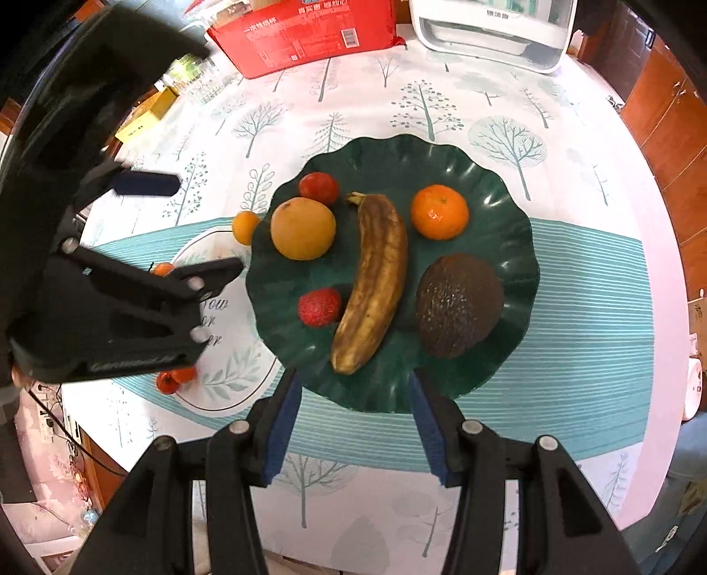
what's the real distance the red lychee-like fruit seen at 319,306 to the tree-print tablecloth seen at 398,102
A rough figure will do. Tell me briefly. ~27 cm
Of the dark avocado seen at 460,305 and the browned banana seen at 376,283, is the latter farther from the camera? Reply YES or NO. YES
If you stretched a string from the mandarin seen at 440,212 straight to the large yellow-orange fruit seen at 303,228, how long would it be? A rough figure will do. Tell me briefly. 10 cm
